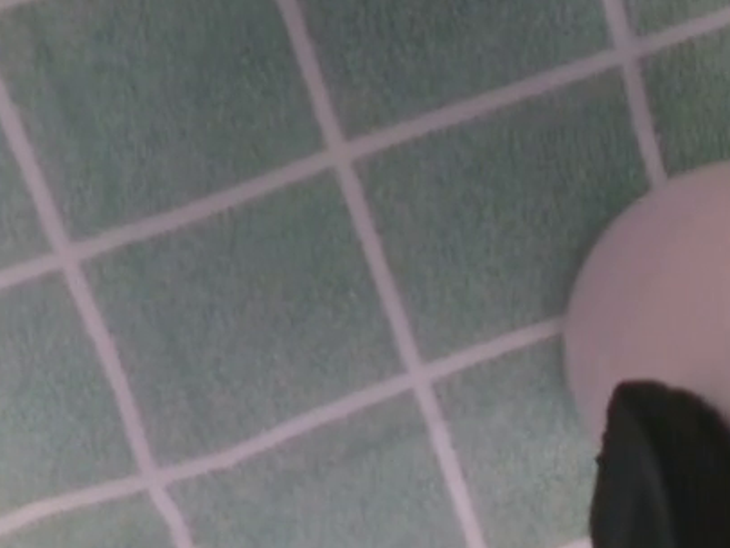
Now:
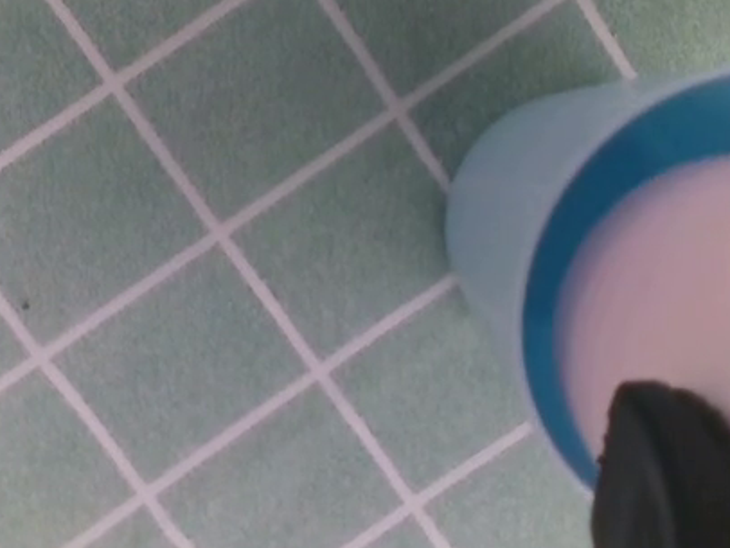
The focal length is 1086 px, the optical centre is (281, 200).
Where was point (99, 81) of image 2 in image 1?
out of view
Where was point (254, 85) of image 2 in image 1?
out of view
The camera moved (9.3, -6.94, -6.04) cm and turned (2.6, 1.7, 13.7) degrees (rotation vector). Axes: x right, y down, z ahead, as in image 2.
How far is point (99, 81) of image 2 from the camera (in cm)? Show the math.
In image 1: out of view, so can't triangulate
Estimated depth ≈ 23.2 cm
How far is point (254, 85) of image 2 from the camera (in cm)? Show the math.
In image 1: out of view, so can't triangulate
Estimated depth ≈ 23.5 cm
